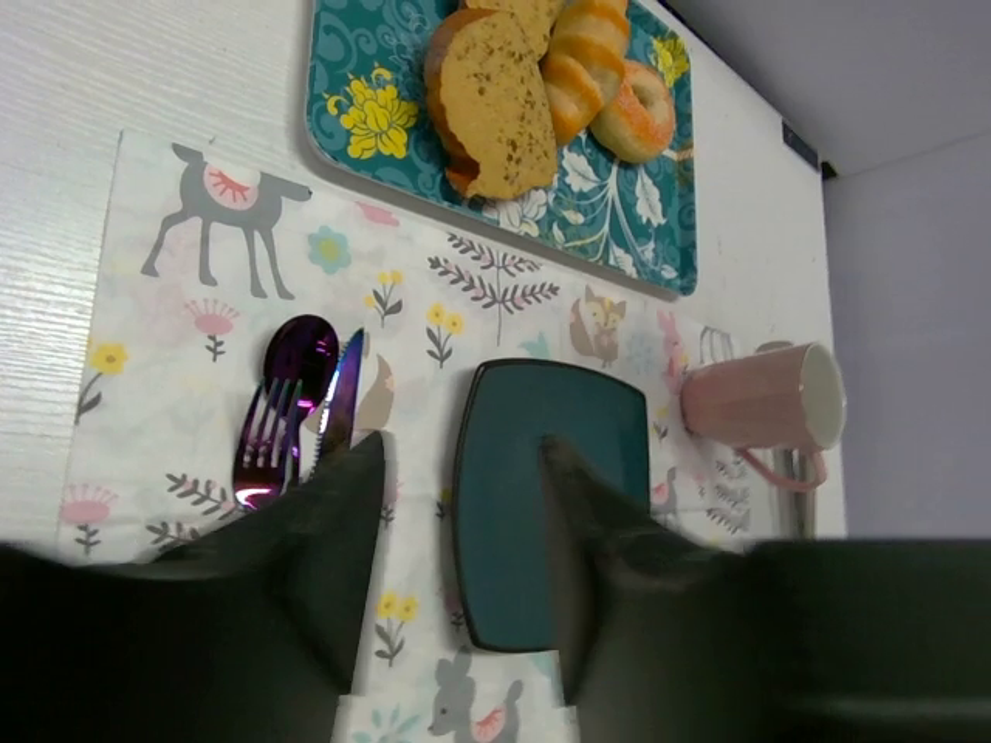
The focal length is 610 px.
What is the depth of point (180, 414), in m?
0.28
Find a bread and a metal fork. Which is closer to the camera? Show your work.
Bread: at (486, 101), depth ≈ 37.8 cm
Metal fork: at (264, 455), depth ≈ 29.7 cm
Compare the depths: 29.7 < 37.8
Closer to the camera: metal fork
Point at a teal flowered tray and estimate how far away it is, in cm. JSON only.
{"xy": [624, 217], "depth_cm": 51.5}
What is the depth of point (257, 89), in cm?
32.3
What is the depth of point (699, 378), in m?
0.53
